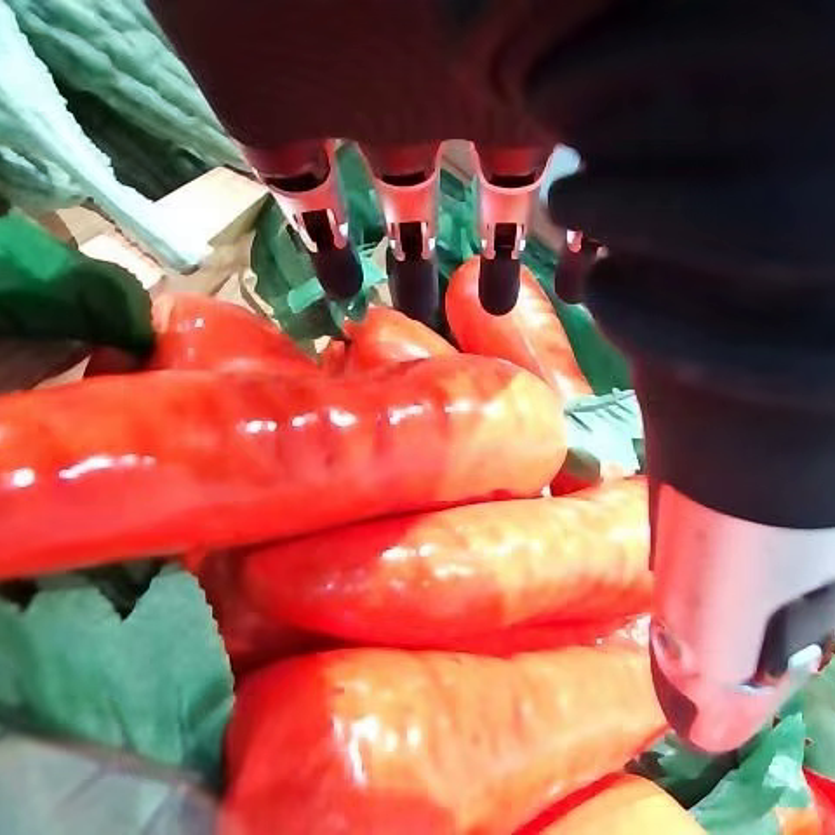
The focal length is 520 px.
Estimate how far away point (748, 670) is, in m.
0.080
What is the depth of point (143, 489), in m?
0.091
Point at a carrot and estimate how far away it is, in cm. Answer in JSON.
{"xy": [94, 470], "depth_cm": 8.8}
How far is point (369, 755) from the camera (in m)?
0.091
